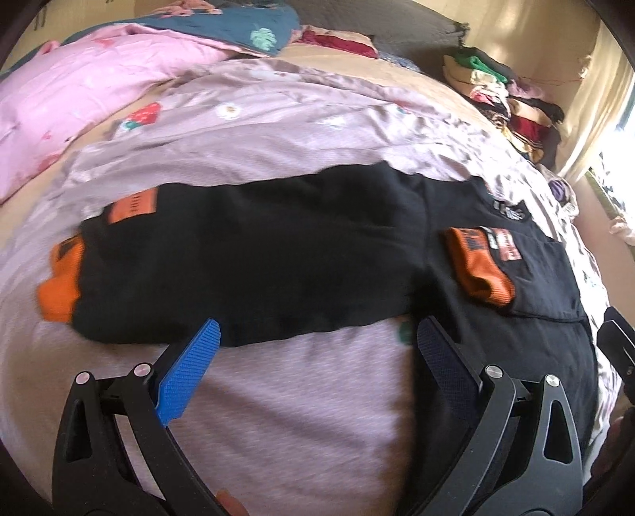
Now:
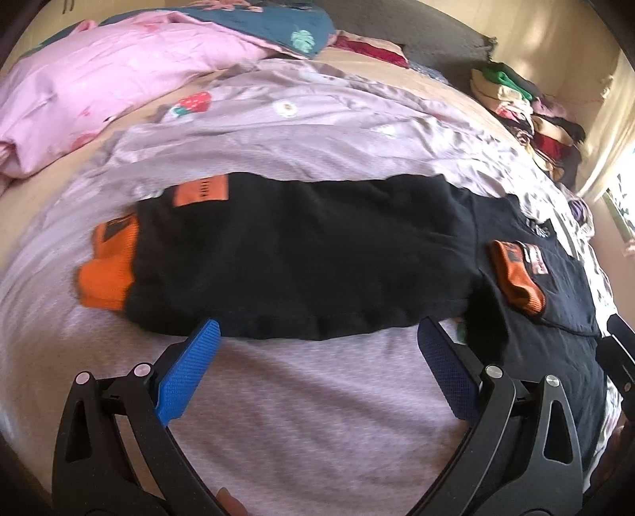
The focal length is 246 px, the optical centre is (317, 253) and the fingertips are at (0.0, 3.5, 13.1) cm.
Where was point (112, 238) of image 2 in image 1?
[64, 257]
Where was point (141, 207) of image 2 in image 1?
[85, 227]
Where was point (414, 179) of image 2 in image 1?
[350, 169]
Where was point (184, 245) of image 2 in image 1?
[116, 259]
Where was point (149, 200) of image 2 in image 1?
[91, 219]
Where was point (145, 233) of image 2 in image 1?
[87, 251]
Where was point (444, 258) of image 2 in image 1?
[380, 253]
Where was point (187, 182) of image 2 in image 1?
[123, 199]
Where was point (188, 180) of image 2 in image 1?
[125, 195]
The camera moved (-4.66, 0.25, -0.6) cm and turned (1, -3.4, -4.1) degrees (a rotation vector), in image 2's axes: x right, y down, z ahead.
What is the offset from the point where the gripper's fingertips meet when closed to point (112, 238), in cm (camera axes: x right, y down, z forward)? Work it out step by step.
Match in image 1: (64, 257)
Lens distortion: too large to triangulate
Depth by eye ≈ 13.7 cm
Right of the camera ≈ -15.4 cm
Down from the camera ≈ -1.1 cm
Offset = (right, down, depth) - fingertips = (-15.4, -1.1, 13.7) - (0.0, 3.5, 13.1) = (-15.4, -4.6, 0.6) cm
Would the fingertips close on that exact spot? no
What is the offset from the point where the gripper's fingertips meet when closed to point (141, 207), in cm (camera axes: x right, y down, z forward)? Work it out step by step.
Match in image 1: (85, 227)
Lens distortion: too large to triangulate
Depth by eye ≈ 15.0 cm
Right of the camera ≈ -13.4 cm
Down from the camera ≈ -3.5 cm
Offset = (right, down, depth) - fingertips = (-13.4, -3.5, 15.0) - (0.0, 3.5, 13.1) = (-13.4, -7.0, 1.9) cm
Would the fingertips close on that exact spot? no
